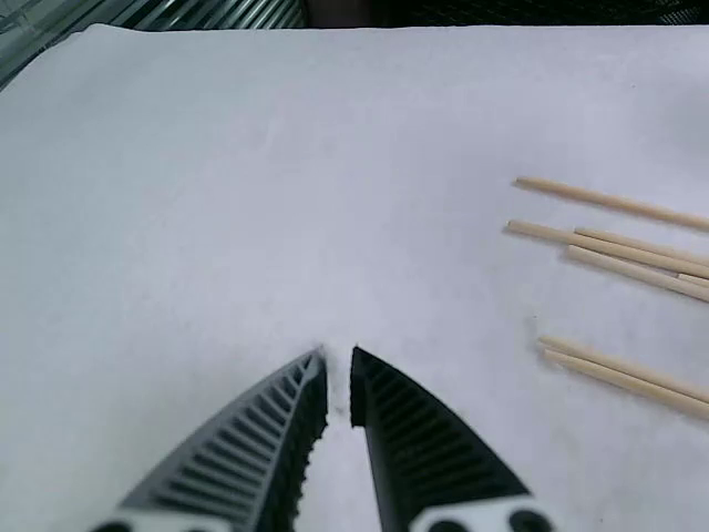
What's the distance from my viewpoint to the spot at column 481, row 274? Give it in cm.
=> It's roughly 26.2 centimetres from the lens.
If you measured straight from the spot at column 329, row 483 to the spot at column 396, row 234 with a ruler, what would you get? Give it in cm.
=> Straight line: 13.9 centimetres.
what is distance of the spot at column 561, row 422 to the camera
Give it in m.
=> Roughly 0.209 metres.
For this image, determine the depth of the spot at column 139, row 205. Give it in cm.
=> Roughly 33.5 centimetres.
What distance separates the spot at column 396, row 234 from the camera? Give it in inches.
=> I'd say 11.3 inches.
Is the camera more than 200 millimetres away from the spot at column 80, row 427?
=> Yep.
